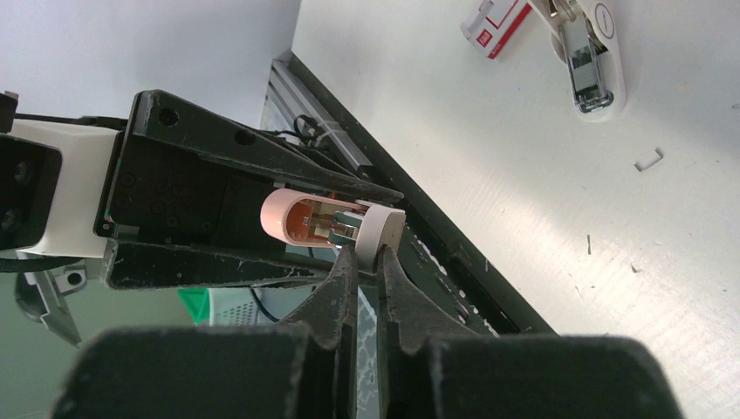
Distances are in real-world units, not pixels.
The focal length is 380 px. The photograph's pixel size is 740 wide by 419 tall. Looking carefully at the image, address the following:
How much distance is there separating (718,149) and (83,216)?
29.7 centimetres

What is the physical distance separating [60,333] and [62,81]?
0.441 meters

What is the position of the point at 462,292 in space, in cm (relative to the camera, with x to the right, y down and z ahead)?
(7.7, 7.2, 32.4)

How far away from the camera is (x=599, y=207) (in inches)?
9.03

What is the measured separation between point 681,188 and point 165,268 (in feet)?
0.845

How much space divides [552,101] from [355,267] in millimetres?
207

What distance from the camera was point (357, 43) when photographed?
0.456 metres

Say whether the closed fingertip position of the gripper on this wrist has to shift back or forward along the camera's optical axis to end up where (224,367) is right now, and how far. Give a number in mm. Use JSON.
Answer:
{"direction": "back", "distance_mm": 117}

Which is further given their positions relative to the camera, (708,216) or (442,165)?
(442,165)

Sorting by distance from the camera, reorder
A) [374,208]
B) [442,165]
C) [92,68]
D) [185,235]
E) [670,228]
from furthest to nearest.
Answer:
[92,68]
[442,165]
[670,228]
[185,235]
[374,208]

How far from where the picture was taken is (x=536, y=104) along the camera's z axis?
0.263 meters

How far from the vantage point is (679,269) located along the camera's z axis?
0.197m

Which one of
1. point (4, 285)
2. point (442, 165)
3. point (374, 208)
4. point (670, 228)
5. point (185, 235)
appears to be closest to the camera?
point (374, 208)

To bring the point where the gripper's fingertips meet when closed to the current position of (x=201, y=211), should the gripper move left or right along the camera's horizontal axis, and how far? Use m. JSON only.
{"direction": "left", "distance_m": 0.082}

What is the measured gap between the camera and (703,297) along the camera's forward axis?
18.9cm

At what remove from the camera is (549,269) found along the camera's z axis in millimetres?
258

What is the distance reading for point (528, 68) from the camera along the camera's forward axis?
26.7cm

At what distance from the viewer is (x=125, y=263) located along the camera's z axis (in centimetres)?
15.5

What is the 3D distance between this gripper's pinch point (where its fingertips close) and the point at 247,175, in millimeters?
83

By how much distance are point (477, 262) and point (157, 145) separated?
0.816 feet

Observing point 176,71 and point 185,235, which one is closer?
point 185,235

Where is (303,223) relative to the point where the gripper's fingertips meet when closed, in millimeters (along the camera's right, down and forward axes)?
(-27, -11, 6)

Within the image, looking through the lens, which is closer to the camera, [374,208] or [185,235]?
[374,208]

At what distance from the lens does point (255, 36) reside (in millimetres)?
647

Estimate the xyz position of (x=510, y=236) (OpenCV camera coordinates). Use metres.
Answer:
(0.104, 0.021, 0.285)

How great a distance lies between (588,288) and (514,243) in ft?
0.195

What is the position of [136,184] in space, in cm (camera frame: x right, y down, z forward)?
(-10.4, -1.1, 16.4)
